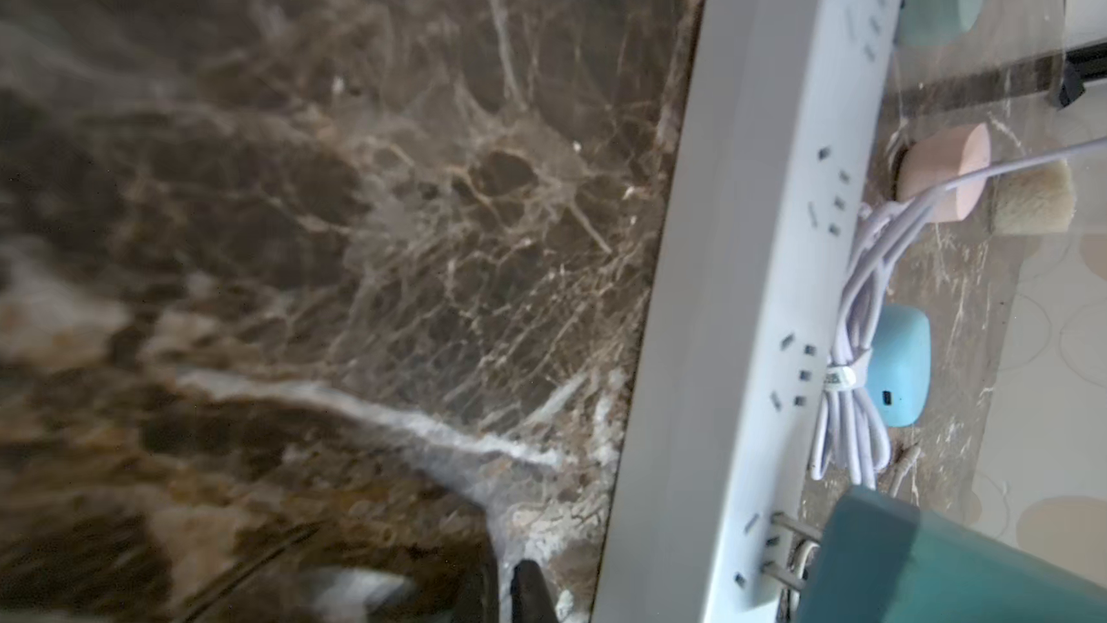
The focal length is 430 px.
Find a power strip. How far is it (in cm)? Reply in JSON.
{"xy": [801, 13], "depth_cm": 9.2}
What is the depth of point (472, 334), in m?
0.089
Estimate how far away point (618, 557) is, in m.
0.116
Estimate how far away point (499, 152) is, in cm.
8.7
